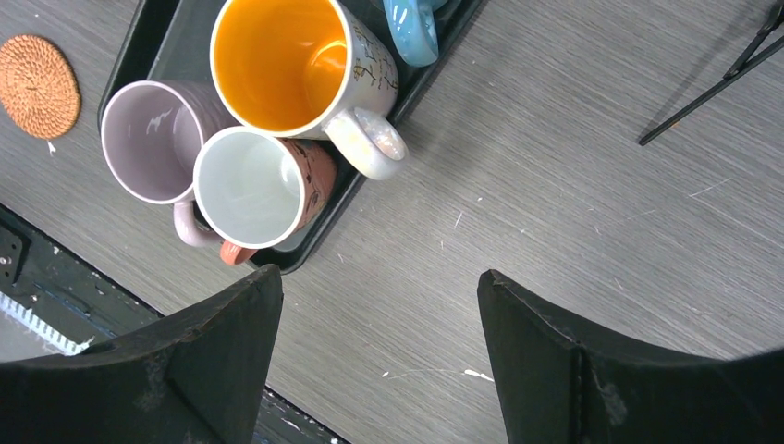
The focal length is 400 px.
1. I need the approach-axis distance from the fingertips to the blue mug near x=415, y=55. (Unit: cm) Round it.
16 centimeters
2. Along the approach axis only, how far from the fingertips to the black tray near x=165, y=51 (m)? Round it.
0.28 meters
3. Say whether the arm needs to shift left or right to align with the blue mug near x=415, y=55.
right
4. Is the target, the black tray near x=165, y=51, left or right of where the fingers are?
left
